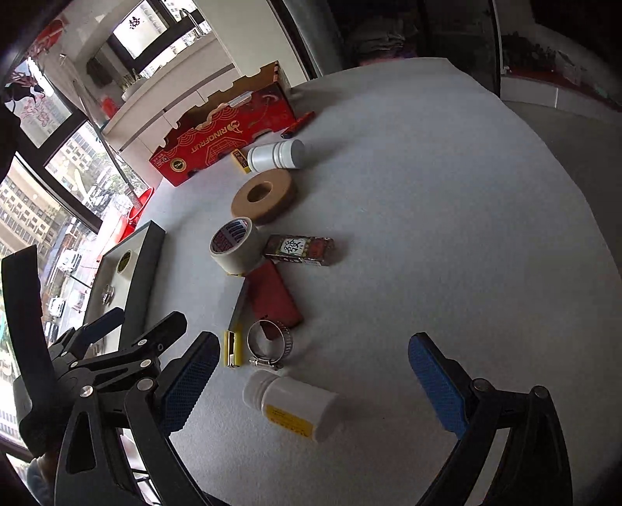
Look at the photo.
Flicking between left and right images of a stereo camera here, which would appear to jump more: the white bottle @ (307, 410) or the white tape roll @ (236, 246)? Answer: the white bottle
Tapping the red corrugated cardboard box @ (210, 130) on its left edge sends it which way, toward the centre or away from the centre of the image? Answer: toward the centre
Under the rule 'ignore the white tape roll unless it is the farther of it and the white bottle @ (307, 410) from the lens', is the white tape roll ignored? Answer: no
